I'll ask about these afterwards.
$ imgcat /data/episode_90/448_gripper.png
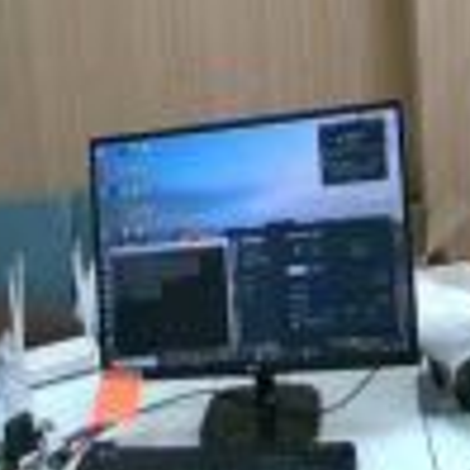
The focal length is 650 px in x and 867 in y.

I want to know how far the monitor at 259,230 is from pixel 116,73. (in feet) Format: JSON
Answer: {"answer_ft": 5.8}
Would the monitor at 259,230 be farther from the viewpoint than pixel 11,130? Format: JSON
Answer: {"answer": false}
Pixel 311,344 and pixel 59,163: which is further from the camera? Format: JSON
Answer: {"answer": "pixel 59,163"}
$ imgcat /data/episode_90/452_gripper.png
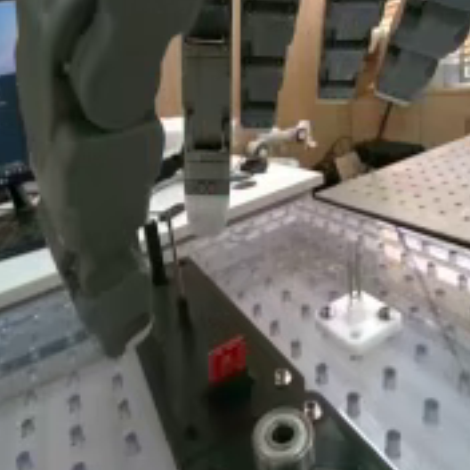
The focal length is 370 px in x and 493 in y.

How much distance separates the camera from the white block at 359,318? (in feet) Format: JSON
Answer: {"answer_ft": 0.7}
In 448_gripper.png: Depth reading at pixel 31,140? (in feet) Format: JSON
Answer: {"answer_ft": 9.1}
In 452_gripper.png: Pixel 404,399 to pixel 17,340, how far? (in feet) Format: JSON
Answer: {"answer_ft": 0.9}
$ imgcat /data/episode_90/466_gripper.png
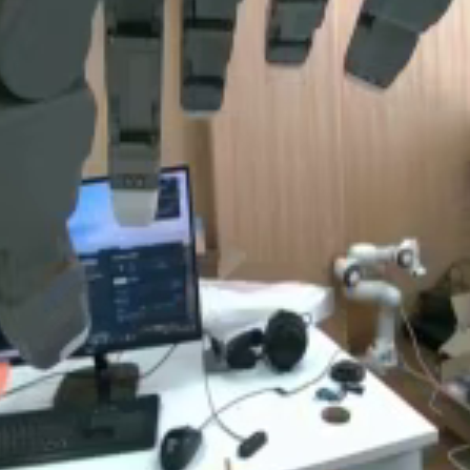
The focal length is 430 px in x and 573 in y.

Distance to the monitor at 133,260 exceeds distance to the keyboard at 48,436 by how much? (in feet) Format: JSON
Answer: {"answer_ft": 0.6}
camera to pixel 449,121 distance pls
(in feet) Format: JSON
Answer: {"answer_ft": 10.2}
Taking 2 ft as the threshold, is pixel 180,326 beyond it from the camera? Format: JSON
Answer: {"answer": true}
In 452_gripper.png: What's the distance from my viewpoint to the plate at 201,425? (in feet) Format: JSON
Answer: {"answer_ft": 0.6}
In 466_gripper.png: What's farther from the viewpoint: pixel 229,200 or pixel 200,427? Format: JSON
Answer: {"answer": "pixel 229,200"}
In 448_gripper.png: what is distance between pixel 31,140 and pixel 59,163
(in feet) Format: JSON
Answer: {"answer_ft": 0.5}
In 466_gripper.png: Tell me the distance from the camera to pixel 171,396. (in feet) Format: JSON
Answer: {"answer_ft": 3.3}
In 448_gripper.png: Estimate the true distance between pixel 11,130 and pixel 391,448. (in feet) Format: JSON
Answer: {"answer_ft": 7.2}
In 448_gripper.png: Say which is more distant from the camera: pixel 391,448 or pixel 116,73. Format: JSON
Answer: {"answer": "pixel 116,73"}
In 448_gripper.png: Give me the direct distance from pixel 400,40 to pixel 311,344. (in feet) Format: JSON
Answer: {"answer_ft": 5.9}
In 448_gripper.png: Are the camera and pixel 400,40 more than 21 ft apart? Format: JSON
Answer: {"answer": false}
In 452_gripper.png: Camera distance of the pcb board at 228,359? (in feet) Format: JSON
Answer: {"answer_ft": 0.6}
